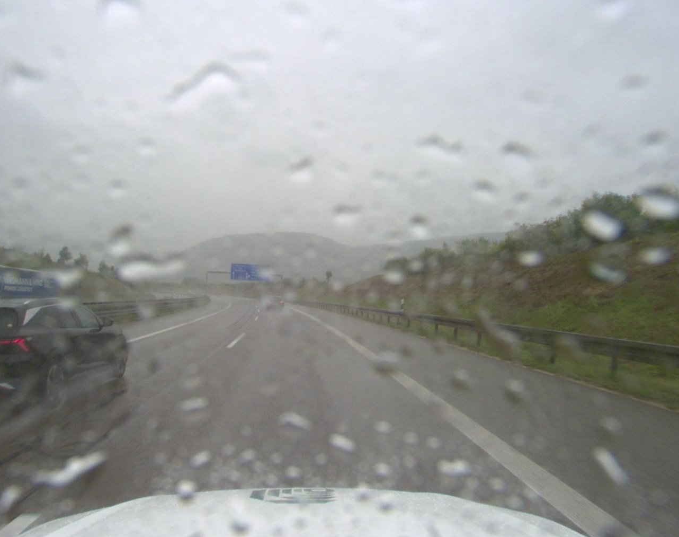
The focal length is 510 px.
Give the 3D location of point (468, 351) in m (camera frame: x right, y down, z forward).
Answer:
(3.17, 2.11, 13.39)

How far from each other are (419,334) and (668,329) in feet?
25.7

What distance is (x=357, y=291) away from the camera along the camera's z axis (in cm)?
6780

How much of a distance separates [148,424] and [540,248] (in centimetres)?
2773

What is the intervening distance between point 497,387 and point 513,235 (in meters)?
27.6

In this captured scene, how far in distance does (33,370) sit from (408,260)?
5546 centimetres

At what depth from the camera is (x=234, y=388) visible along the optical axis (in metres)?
8.15

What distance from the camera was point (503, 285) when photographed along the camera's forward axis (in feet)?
89.8

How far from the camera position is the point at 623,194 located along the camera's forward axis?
24.2 metres

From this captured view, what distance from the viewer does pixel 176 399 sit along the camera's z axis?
730 centimetres

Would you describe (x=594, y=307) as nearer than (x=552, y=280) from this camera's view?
Yes

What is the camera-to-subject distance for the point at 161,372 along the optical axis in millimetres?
10088

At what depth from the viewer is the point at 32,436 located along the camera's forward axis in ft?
16.9

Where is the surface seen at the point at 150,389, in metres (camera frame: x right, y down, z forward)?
(-3.14, 1.97, 8.09)

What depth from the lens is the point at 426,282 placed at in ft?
142

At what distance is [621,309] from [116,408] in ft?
47.8

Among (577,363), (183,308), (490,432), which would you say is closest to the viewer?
(490,432)

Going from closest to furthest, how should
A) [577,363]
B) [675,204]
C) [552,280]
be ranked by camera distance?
[577,363]
[675,204]
[552,280]

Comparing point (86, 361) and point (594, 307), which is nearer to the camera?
point (86, 361)

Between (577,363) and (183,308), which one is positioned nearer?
(577,363)

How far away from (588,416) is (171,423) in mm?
4976

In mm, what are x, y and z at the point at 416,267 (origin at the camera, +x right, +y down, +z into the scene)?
(7361, 34, 52979)

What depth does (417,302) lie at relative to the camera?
37277 millimetres
